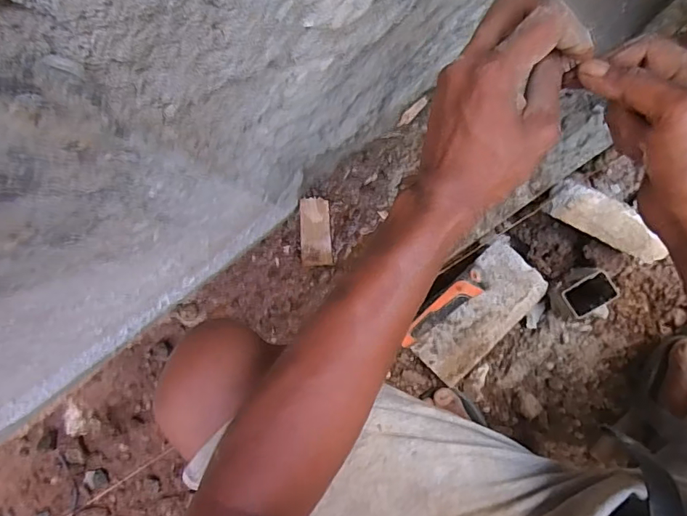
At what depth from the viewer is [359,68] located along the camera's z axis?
42.6 centimetres

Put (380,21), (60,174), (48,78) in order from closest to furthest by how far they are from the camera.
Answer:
(48,78)
(60,174)
(380,21)

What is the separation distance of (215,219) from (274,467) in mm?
258

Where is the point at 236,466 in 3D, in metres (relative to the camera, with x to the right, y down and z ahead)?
(-0.065, 0.127, 0.294)

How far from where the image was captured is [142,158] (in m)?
0.287

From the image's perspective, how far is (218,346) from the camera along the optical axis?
38.3 centimetres

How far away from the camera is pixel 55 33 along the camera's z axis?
7.54 inches

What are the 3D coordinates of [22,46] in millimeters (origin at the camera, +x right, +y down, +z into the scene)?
(-124, -81, 185)

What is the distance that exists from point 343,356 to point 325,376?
17 millimetres

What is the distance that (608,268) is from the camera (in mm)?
631

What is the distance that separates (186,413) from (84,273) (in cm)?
13.8

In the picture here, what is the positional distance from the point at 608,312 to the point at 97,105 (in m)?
0.647

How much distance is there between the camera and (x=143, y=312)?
2.013 feet

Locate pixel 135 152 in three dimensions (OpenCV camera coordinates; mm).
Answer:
(-119, -61, 276)

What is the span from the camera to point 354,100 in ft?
1.568

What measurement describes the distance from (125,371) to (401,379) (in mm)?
413

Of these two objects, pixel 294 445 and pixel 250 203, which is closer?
pixel 294 445

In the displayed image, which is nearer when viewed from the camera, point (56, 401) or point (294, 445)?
point (294, 445)

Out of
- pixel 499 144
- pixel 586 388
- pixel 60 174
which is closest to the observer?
pixel 60 174

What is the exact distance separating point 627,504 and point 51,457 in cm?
76.0

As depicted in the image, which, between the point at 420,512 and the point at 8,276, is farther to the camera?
the point at 420,512

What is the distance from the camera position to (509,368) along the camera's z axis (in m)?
0.690

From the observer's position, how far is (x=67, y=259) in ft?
1.114
